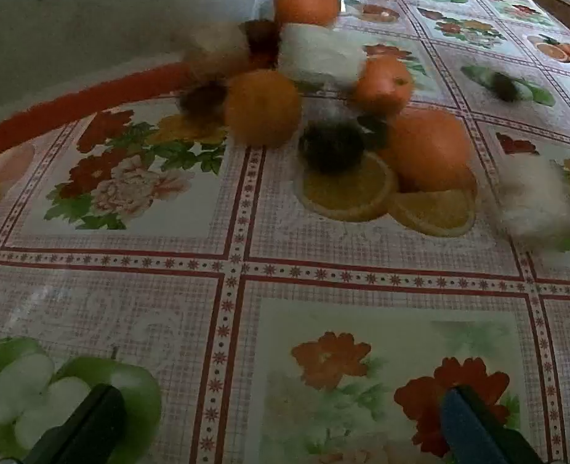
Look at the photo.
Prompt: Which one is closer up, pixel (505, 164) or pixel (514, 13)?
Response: pixel (505, 164)

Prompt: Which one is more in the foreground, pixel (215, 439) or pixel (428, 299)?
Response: pixel (215, 439)

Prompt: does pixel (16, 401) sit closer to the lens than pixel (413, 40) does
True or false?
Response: true

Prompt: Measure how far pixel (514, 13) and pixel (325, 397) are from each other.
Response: ~0.521 meters

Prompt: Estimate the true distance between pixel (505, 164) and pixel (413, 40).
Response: ~0.161 meters

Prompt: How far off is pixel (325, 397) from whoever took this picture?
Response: ~0.108 meters

